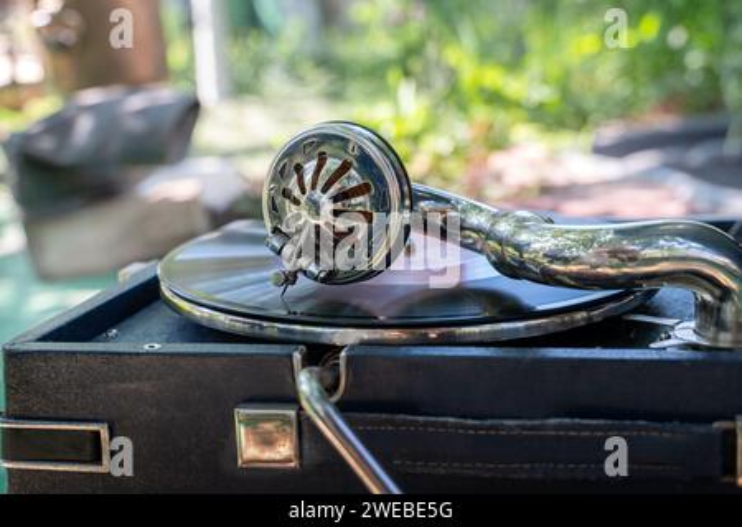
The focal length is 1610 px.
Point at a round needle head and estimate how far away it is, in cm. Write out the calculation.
Position in the image: (337, 203)
Endpoints: (333, 122), (342, 282)
Apparent size = √((342 − 333)² + (282 − 122)²) = 160 px
True size ≈ 6.9 cm
Depth = focal length × true size / apparent size = 1610 × 6.9 / 160 = 69.4 cm
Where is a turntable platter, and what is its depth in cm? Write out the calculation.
Position in the image: (370, 303)
Endpoints: (162, 280), (637, 303)
Apparent size = √((637 − 162)² + (303 − 280)²) = 476 px
True size ≈ 21.0 cm
Depth = focal length × true size / apparent size = 1610 × 21.0 / 476 = 71.0 cm
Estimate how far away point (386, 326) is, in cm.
66.5
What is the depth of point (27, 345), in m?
0.68
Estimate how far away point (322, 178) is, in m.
0.69
